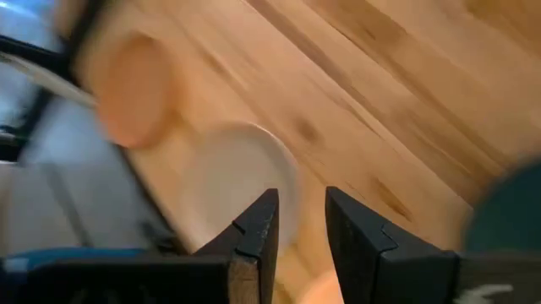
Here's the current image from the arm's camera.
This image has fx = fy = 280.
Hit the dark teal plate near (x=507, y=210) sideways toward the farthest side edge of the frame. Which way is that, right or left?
left
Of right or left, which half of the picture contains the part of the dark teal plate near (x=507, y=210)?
right
